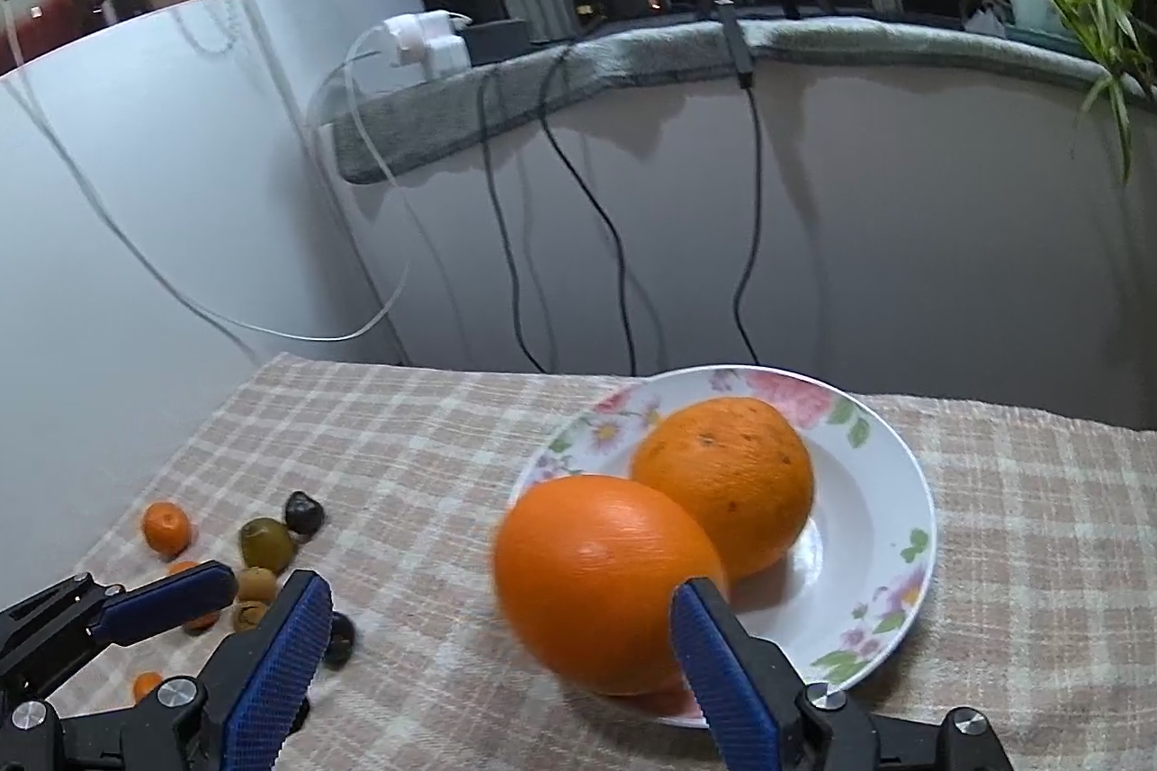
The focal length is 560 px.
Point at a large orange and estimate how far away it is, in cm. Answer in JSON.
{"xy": [589, 553], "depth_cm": 14.3}
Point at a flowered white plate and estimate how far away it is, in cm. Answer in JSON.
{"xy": [839, 606], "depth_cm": 16.8}
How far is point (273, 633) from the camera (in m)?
0.086
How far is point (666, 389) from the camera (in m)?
0.266
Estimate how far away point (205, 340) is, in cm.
47.4
